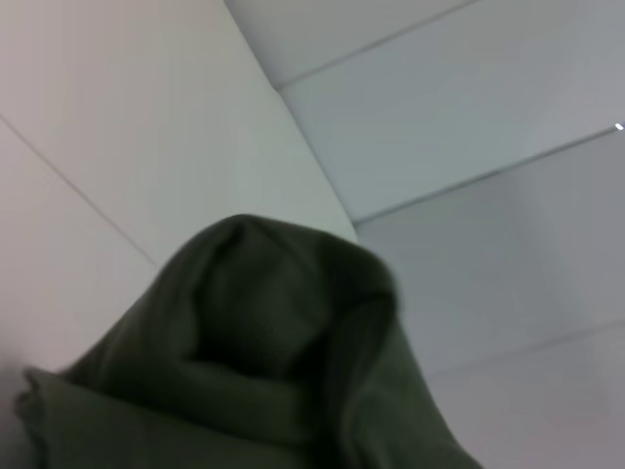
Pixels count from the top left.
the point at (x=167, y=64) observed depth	58.1 centimetres
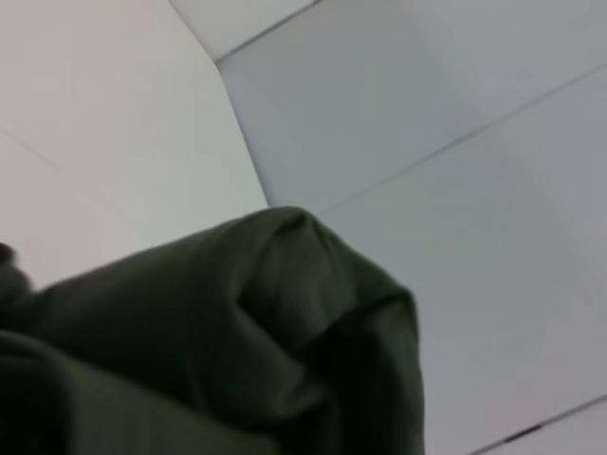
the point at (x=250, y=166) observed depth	91.4 centimetres
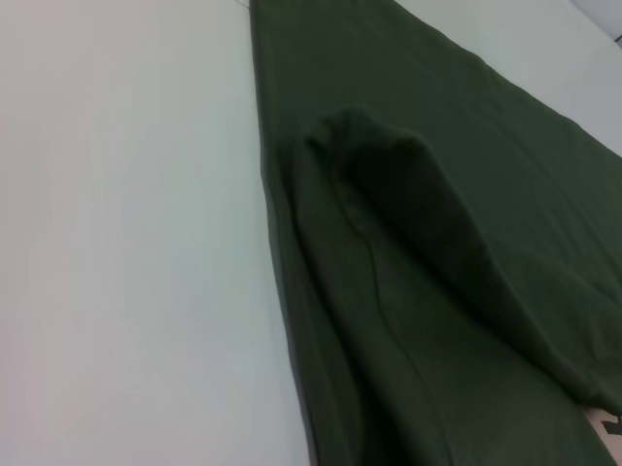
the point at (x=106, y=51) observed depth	23.0 centimetres
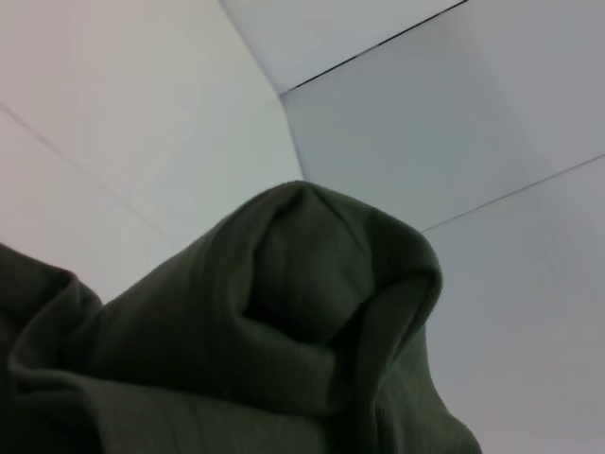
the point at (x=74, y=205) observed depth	31.5 centimetres
